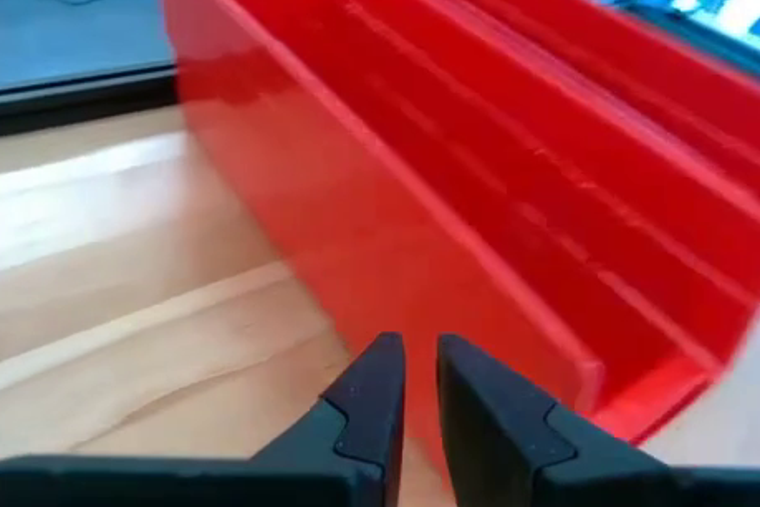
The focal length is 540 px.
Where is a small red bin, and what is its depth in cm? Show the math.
Location: (524, 189)
Opposite edges: (178, 56), (738, 342)
Span in the image = √((738 - 178)² + (342 - 56)²) = 629 px
Actual span ≈ 27.5 cm
Distance = focal length · actual span / span in the image = 540 · 27.5 / 629 = 23.6 cm
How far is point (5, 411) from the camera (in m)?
0.186
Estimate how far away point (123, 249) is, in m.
0.248
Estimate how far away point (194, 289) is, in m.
0.239
